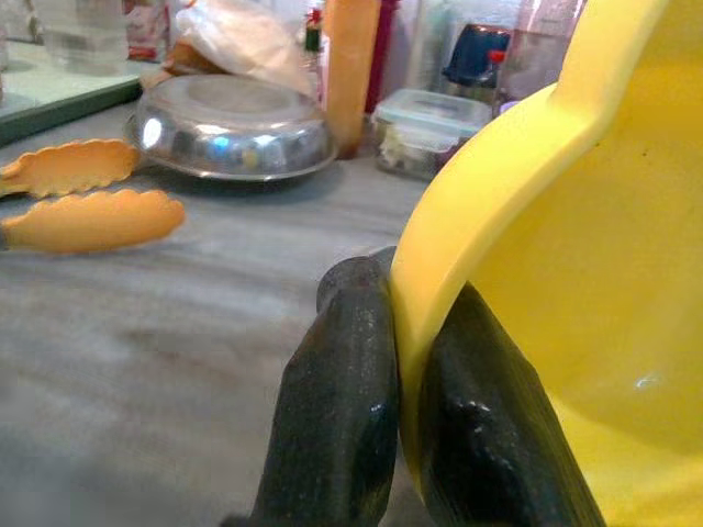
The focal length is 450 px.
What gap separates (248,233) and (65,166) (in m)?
0.127

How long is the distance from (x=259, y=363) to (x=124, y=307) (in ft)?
0.236

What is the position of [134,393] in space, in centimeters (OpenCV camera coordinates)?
(-8.1, 5.1, 16.7)

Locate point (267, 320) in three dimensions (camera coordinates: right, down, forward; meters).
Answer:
(-0.039, 0.029, 0.211)

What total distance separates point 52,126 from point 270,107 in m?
0.220

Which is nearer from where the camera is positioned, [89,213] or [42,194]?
[89,213]

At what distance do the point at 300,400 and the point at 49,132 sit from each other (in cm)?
44.2

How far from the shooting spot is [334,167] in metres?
0.398

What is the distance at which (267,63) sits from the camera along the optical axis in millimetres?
406

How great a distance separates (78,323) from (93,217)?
0.059 m

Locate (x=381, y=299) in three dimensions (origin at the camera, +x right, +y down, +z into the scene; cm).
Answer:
(0.5, 0.7, 7.1)

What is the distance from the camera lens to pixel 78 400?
0.162 meters

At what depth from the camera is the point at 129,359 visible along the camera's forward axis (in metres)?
0.180

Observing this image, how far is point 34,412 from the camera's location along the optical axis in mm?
156

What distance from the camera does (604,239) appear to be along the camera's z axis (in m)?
0.126

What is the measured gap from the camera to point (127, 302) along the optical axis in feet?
0.686

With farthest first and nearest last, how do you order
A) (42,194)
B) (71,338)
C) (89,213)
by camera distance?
(42,194) → (89,213) → (71,338)

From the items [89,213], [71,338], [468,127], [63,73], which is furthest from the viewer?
[63,73]

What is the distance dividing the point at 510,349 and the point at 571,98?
36 mm

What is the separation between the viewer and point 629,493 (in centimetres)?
14.2

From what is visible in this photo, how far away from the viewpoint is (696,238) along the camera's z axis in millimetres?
125

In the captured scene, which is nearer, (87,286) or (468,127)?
(87,286)

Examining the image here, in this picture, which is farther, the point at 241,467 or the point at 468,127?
the point at 468,127
